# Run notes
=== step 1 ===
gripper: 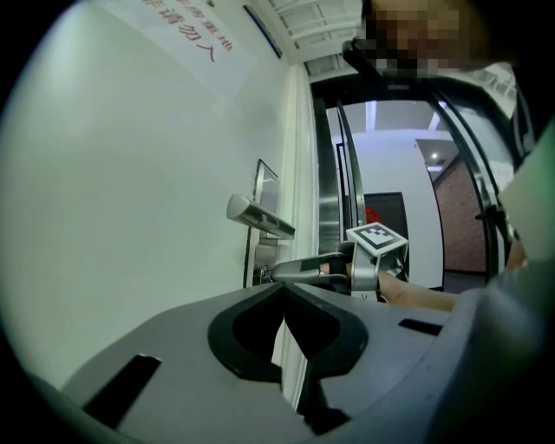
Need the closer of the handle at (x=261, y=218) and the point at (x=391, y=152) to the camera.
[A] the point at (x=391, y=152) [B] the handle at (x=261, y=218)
[B]
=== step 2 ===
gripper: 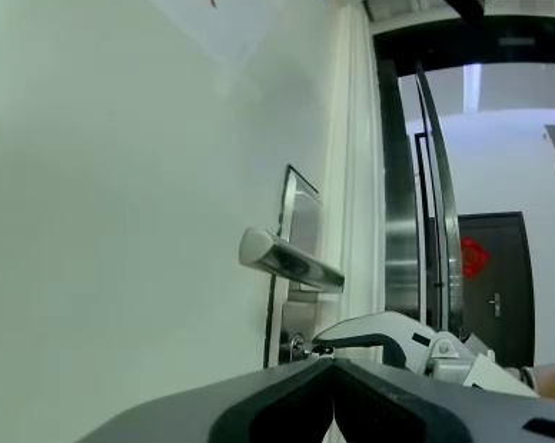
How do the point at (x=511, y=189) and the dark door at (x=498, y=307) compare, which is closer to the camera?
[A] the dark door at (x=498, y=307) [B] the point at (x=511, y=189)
[A]
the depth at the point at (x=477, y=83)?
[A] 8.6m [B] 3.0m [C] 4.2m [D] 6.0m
[B]
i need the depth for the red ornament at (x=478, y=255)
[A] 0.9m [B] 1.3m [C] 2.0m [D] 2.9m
[D]
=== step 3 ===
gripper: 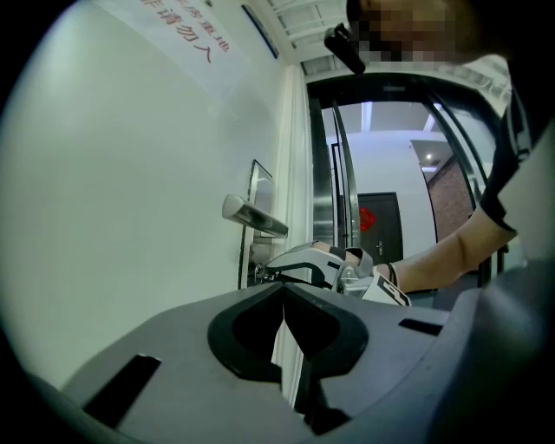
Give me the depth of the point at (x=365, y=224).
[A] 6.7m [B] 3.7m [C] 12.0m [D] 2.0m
[B]
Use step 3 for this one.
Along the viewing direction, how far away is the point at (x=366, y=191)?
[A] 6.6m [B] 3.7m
[B]
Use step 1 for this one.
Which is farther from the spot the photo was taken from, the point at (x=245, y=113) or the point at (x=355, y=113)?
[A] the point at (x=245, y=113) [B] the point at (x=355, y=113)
[B]
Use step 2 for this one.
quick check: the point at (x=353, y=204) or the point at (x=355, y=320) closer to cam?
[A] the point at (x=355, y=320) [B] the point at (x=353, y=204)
[A]
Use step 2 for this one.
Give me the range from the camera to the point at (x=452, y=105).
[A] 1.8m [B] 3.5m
[B]
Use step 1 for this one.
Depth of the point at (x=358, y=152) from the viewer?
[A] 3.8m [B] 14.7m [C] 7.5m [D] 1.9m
[A]
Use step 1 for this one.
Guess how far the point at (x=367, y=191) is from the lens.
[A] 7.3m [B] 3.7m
[B]
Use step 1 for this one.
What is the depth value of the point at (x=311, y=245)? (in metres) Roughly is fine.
0.3m
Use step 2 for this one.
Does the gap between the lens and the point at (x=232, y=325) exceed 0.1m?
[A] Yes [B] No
[A]
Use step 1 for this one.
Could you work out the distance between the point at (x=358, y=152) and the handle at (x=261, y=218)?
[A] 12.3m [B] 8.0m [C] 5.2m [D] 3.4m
[C]
